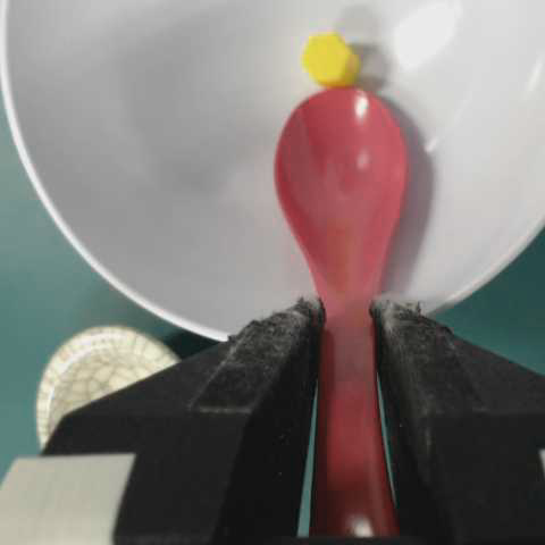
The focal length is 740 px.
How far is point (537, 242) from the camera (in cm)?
21.8
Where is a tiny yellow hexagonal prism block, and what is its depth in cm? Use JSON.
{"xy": [330, 59], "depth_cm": 20.1}
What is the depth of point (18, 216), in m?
0.26
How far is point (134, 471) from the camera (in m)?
0.07
